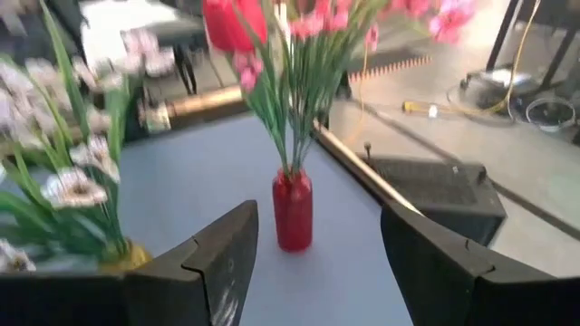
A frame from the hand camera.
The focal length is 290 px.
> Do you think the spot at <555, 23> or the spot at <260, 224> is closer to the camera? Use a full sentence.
Comparing how far the spot at <555, 23> and the spot at <260, 224> are from the camera, the nearer is the spot at <260, 224>.
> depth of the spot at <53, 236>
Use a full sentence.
Seen from the camera, the spot at <53, 236> lies at a depth of 0.226 m.
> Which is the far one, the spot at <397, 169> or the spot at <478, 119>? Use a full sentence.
From the camera's viewpoint, the farther of the spot at <397, 169> and the spot at <478, 119> is the spot at <478, 119>.
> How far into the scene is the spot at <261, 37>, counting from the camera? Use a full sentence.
The distance from the camera to the spot at <261, 37> is 0.248 m.
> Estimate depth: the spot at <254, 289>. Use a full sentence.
The distance from the camera to the spot at <254, 289> is 0.386 m.
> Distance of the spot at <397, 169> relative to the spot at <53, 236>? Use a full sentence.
The actual distance between the spot at <53, 236> and the spot at <397, 169> is close to 0.947 m.
